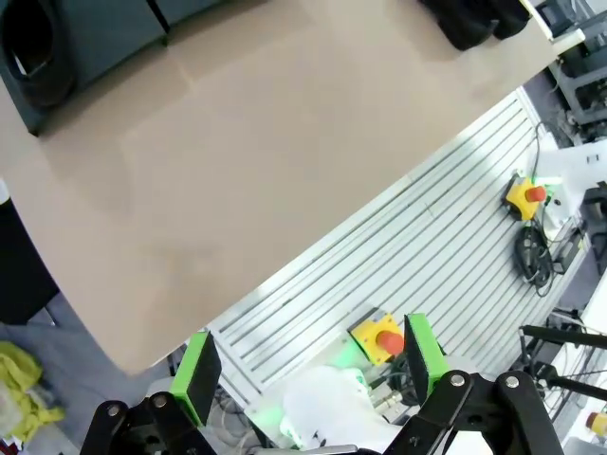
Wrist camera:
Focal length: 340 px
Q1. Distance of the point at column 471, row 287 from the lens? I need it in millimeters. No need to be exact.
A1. about 717mm

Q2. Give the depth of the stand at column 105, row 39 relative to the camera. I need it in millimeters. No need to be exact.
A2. about 322mm

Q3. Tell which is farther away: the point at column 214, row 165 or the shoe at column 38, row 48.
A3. the point at column 214, row 165

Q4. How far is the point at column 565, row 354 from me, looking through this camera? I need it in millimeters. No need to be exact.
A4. about 699mm

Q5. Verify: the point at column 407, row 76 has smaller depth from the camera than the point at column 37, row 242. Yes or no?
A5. no

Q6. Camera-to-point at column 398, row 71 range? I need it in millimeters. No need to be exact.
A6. about 515mm

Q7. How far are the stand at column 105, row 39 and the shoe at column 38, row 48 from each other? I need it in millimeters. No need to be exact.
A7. about 109mm

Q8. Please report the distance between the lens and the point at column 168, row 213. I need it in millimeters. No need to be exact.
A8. about 415mm

